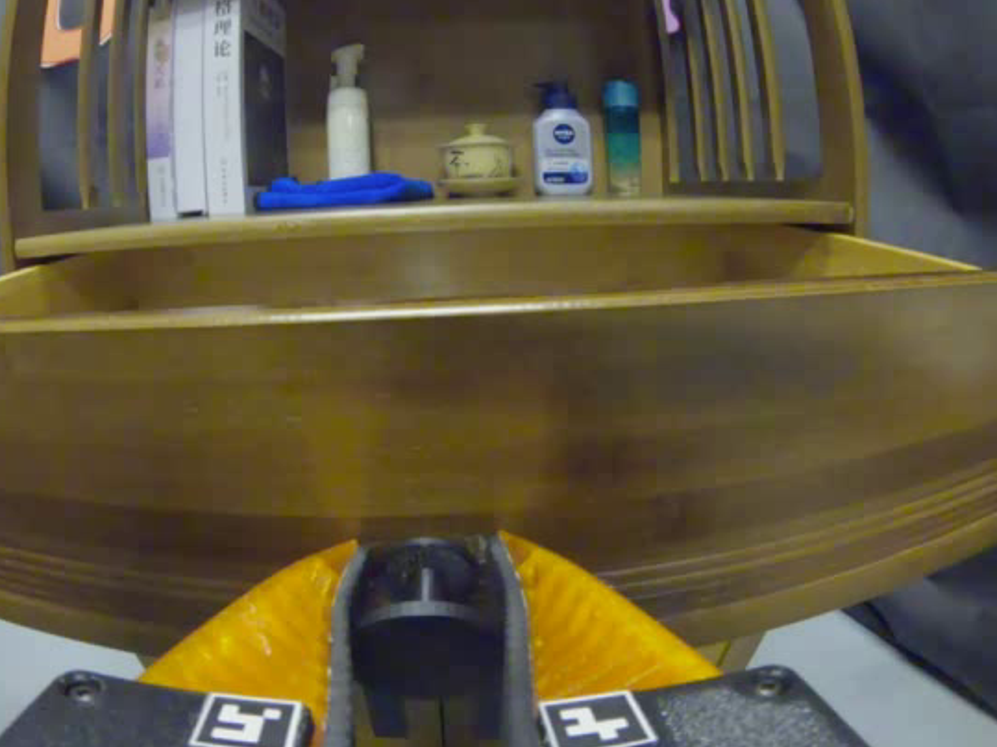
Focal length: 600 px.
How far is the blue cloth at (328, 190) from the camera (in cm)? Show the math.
Actual size ≈ 16.6 cm
Opposite edges: (257, 195), (429, 185)
Size in pixels = sqrt((429 - 257)^2 + (195 - 185)^2) = 172 px
Depth = focal length * actual size / size in pixels = 600 * 16.6 / 172 = 57.9 cm
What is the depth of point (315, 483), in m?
0.14
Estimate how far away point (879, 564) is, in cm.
15.3
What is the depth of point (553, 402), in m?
0.14
